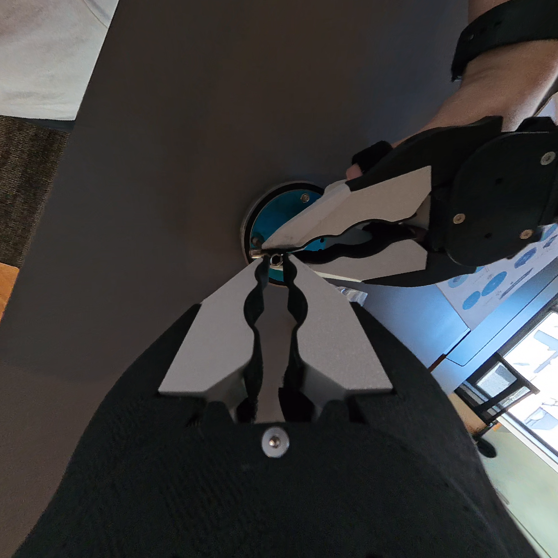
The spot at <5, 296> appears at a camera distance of 116.1 cm.
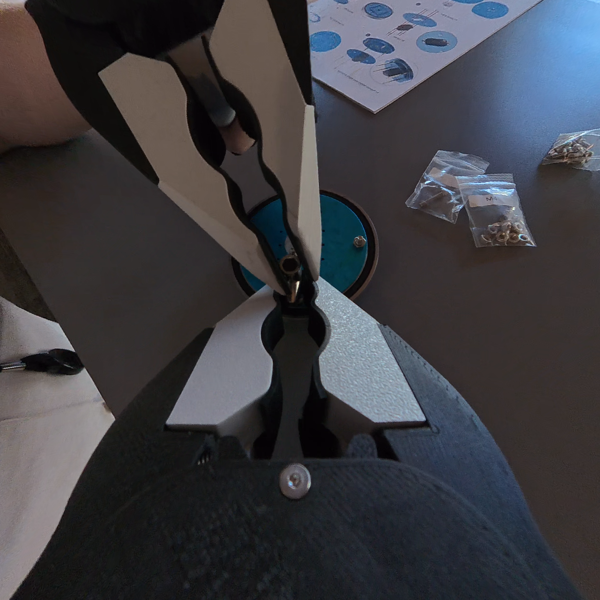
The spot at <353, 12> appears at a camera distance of 31.1 cm.
